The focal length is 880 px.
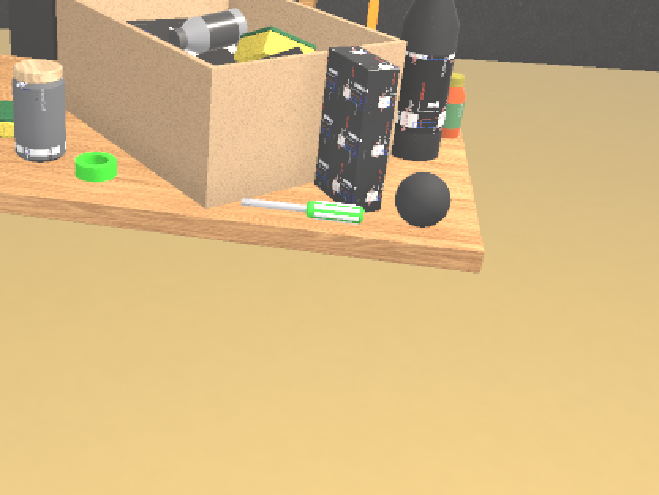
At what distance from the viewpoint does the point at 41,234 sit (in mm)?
2588

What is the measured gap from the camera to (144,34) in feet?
3.42

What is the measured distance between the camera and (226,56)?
1.28 meters

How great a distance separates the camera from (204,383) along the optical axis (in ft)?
6.73

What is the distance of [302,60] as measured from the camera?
1023 millimetres

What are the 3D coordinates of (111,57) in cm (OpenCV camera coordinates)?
(-28.3, -24.7, 111.7)

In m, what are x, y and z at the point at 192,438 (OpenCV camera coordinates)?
(-0.293, 0.407, 1.879)

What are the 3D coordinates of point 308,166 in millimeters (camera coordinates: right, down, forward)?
(-26, -102, 1105)

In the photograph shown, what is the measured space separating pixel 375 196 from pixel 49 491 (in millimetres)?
1031

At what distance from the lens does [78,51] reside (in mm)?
1188

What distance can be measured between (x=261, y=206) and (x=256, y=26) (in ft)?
1.44

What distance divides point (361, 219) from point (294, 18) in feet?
1.33

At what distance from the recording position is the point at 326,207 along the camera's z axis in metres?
1.01

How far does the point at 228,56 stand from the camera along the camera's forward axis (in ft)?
4.22

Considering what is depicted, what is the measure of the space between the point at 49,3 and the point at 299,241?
1.87 meters

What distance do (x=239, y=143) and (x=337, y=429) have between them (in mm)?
1088

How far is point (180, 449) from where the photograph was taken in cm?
184.6
